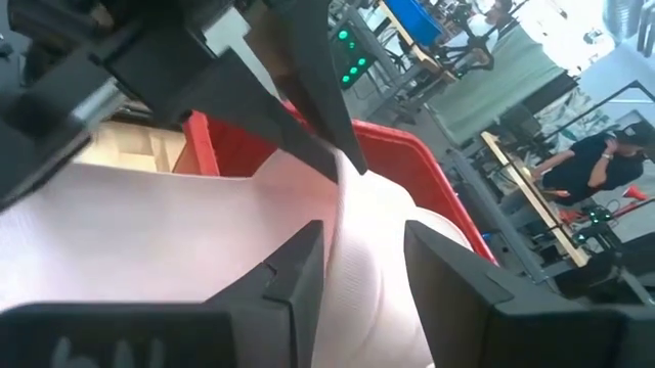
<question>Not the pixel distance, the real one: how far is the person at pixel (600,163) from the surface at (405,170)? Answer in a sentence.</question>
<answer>I'd say 3.1 m.</answer>
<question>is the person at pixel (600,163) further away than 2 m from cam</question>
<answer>yes</answer>
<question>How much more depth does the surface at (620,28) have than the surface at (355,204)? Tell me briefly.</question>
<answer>Approximately 3.8 m.</answer>
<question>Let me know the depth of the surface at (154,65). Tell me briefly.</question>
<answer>Around 0.1 m.</answer>
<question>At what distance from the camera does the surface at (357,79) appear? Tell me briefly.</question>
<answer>Estimated at 3.6 m.</answer>
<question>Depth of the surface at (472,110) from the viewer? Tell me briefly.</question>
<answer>Roughly 4.9 m from the viewpoint.</answer>
